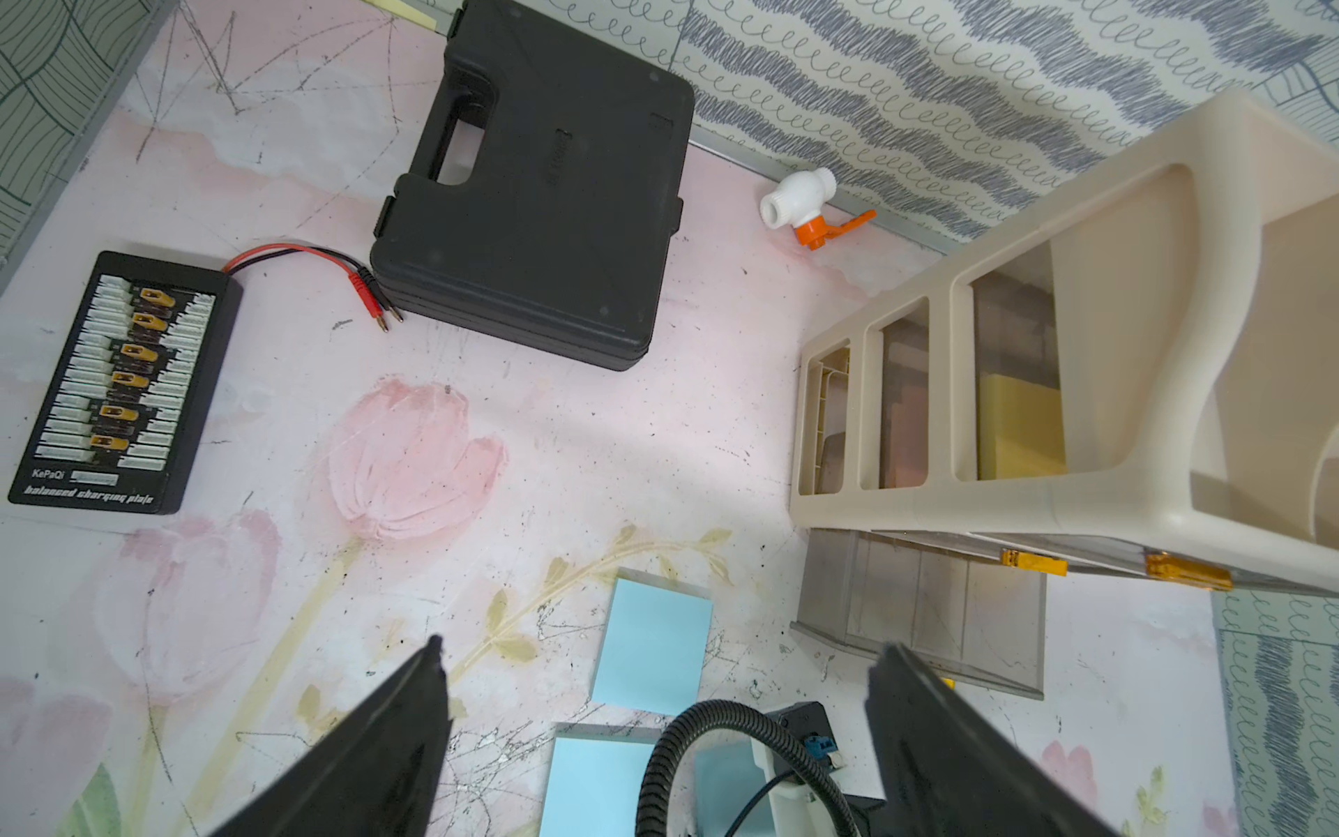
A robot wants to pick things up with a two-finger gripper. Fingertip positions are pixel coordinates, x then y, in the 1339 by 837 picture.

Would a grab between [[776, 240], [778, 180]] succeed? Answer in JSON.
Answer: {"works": true}

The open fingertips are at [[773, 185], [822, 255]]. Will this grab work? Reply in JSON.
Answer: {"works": true}

